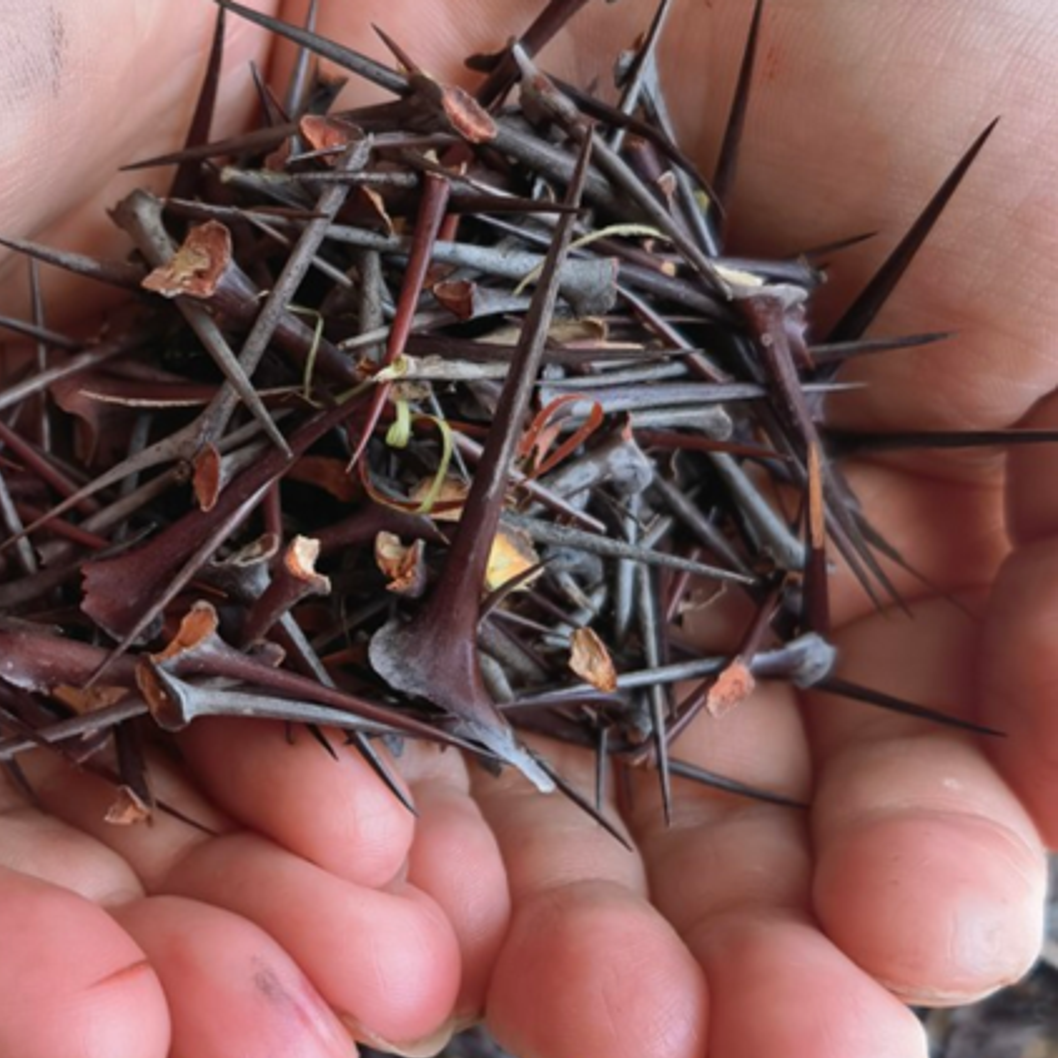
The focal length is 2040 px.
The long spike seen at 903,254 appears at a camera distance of 16.7 cm.
